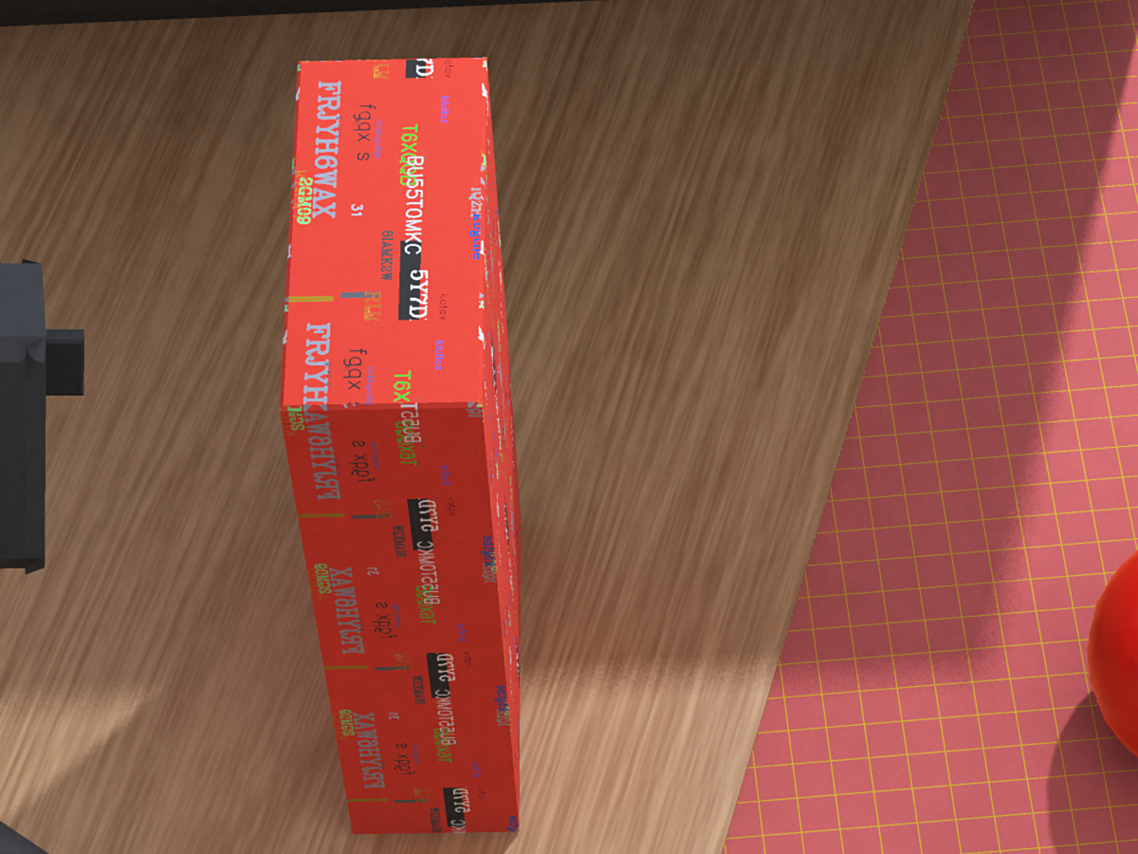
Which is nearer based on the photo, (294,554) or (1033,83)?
(294,554)

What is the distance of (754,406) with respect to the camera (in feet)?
2.85

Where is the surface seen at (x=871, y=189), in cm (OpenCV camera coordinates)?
(7.8, -6.2, 90.7)

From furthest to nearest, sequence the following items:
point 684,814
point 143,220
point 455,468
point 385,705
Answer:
point 143,220
point 684,814
point 385,705
point 455,468

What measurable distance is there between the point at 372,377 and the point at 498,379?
7.5cm

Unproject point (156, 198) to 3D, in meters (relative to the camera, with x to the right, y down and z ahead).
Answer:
(-0.108, -0.060, 0.912)

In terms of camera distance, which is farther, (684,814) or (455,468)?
(684,814)

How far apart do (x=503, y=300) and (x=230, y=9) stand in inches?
8.16

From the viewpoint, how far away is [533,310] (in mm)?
888

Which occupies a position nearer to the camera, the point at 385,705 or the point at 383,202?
the point at 383,202

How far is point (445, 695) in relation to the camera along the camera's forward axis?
2.467ft

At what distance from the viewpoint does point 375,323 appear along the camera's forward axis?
67.1cm

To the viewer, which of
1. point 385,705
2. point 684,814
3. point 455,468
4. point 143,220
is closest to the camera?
point 455,468

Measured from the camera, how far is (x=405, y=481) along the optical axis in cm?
68.2

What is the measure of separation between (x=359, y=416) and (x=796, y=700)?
0.651 feet

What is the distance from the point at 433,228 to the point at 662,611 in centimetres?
18.2

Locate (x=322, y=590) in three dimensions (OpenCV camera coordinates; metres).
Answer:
(-0.050, 0.034, 0.716)

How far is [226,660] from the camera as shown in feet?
2.73

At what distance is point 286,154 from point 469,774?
0.21m

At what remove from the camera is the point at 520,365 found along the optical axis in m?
0.88

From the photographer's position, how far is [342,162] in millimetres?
694

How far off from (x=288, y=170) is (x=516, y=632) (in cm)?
16.8

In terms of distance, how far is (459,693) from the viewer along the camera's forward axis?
0.75 m
